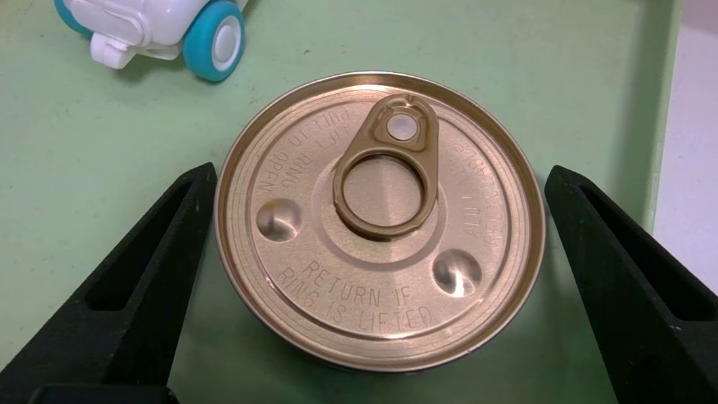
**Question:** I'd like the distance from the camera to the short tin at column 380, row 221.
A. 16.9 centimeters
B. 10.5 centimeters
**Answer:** B

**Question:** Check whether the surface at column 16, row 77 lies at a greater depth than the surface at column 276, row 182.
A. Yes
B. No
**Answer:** A

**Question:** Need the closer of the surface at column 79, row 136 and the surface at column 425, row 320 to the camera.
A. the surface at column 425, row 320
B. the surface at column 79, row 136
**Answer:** A

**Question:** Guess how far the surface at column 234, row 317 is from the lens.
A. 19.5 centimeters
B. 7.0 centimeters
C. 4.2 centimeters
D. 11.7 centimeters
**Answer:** D

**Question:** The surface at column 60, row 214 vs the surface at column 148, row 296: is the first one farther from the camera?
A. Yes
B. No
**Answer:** A

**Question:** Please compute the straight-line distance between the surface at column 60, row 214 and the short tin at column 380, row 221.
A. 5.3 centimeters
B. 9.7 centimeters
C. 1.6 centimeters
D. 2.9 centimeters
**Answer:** B

